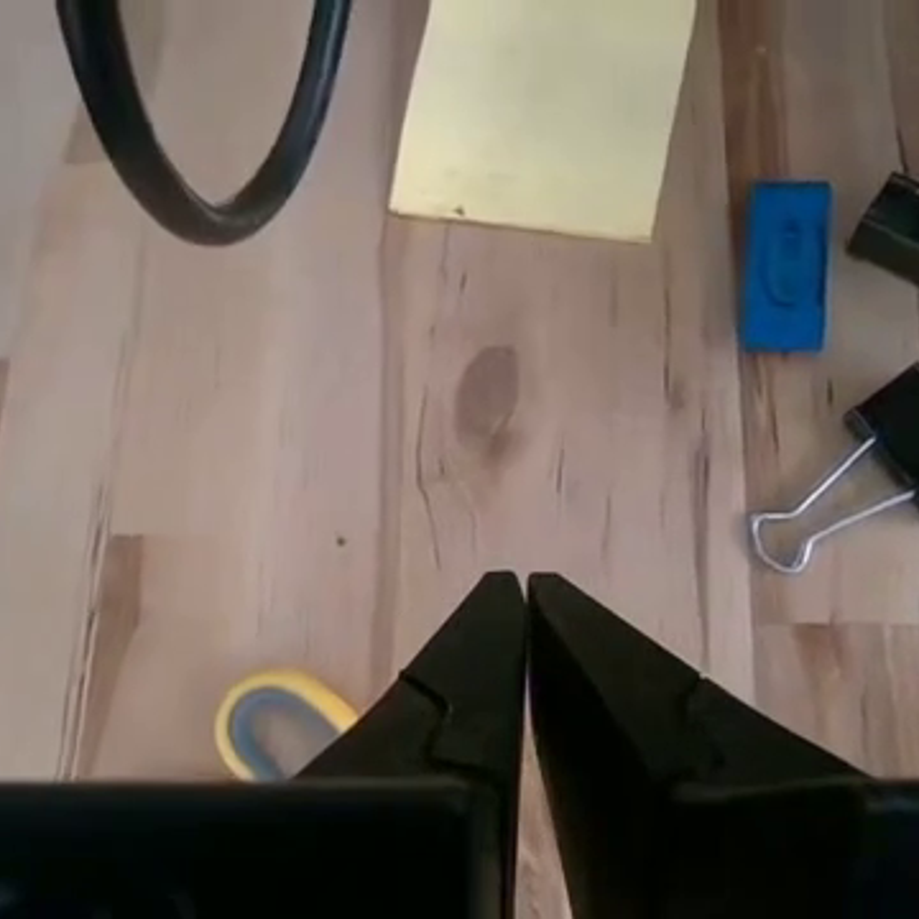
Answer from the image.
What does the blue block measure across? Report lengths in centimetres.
2.0
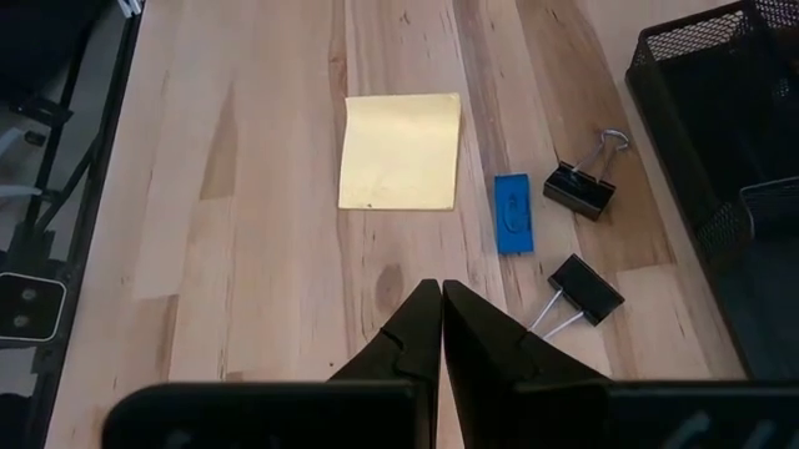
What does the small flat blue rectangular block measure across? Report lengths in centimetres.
2.0
